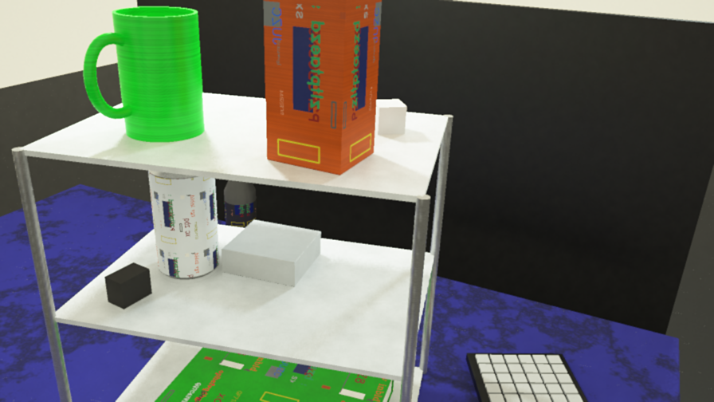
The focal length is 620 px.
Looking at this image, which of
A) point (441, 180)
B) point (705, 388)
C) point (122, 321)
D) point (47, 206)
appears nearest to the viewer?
point (122, 321)

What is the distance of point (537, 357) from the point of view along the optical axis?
82.0 cm

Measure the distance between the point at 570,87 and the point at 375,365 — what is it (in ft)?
2.336

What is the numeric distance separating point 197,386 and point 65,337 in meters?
0.250

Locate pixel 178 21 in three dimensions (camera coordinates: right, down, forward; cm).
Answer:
(-15.1, -15.1, 52.8)

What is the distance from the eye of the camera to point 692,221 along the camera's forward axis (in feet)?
3.477

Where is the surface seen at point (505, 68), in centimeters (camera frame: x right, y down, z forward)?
(26.3, -23.3, 110.3)

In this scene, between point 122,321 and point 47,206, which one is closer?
point 122,321

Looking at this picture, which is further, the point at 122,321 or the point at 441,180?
the point at 441,180

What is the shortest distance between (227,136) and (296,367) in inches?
12.55

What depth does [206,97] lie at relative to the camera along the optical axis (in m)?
0.708

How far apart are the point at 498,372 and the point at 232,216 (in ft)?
1.671

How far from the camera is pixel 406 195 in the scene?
1.541 feet

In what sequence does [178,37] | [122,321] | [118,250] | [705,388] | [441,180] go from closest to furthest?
1. [178,37]
2. [122,321]
3. [441,180]
4. [118,250]
5. [705,388]

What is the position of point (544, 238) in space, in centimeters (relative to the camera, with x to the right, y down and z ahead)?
(35.6, 7.0, 118.2)

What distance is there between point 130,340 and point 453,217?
66.1 centimetres

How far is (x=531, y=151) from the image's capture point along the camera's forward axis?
3.725 feet

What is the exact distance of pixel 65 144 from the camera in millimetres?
544

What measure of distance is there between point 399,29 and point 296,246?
2.033ft

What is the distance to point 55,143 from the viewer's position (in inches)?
21.45

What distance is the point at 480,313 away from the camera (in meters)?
0.942

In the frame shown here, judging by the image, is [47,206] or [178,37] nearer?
[178,37]

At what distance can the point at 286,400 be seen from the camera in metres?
0.704
